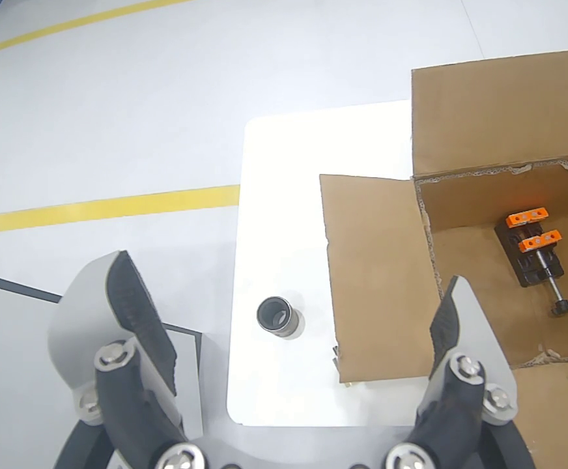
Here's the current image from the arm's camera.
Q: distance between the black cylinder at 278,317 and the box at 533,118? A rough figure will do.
0.4 meters
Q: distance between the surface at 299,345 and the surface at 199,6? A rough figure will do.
2.2 meters
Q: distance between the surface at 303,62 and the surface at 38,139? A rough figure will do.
1.4 meters
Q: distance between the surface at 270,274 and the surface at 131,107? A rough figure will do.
1.6 meters
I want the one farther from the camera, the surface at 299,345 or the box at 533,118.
the surface at 299,345
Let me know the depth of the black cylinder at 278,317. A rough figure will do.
0.4 meters
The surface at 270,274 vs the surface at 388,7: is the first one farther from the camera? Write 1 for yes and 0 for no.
0
